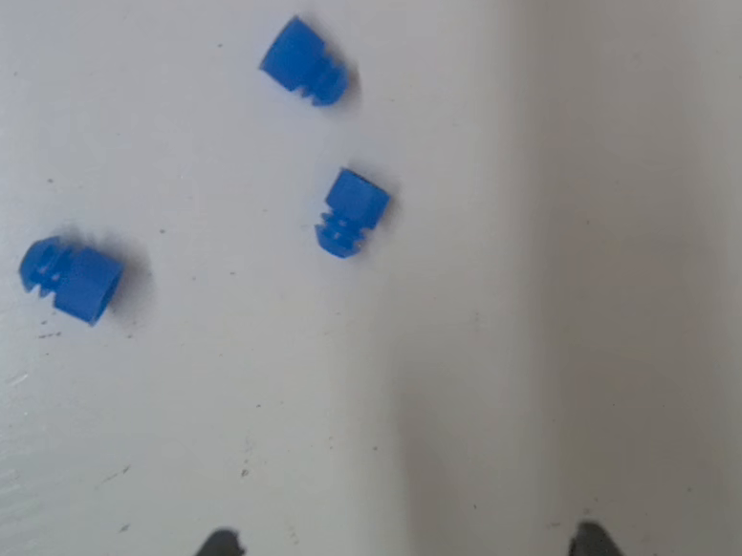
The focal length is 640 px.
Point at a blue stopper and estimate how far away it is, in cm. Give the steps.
Location: (66, 270)
Edge pixels: (25, 253), (111, 296)
Apparent size = sqrt((111 - 25)**2 + (296 - 253)**2) = 96 px
Physical size ~ 2.2 cm
Depth = focal length * physical size / apparent size = 640 * 2.2 / 96 = 14.7 cm
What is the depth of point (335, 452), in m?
0.190
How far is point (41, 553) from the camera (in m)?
0.170
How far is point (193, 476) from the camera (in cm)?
17.9
